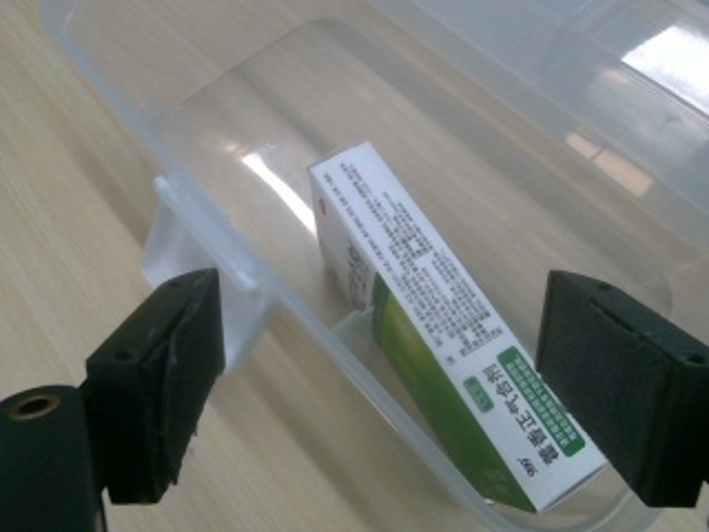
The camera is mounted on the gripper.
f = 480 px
Camera-to-pixel (362, 431) range? Answer in a sentence. The camera is separated from pixel (362, 431) by 245 mm.
Distance of pixel (659, 96) from the lens? Answer in a sentence. By my estimate, pixel (659, 96) is 332 mm from the camera.
Work out how far pixel (639, 229) is from the camera's viewpoint. Answer in a sentence. Pixel (639, 229) lies at roughly 292 mm from the camera.
Which is the closer of the two, pixel (129, 262) or pixel (488, 311)? Answer in a sentence. Out of pixel (129, 262) and pixel (488, 311), closest to the camera is pixel (488, 311).
